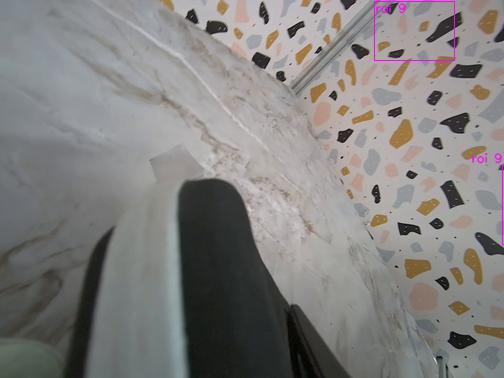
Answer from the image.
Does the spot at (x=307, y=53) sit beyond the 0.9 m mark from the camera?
Nope.
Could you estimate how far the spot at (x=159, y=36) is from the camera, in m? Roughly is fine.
Approximately 0.28 m.
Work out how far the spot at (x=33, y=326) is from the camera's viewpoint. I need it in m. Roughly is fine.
Approximately 0.09 m.
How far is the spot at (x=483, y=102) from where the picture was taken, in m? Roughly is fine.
Approximately 0.45 m.
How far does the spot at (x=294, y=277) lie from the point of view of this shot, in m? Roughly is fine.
Approximately 0.25 m.
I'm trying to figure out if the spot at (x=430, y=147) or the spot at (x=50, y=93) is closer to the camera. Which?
The spot at (x=50, y=93).
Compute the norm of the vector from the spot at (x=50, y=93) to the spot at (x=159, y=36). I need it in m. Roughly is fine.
Approximately 0.18 m.
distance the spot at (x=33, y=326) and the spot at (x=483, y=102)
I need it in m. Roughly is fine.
Approximately 0.69 m.
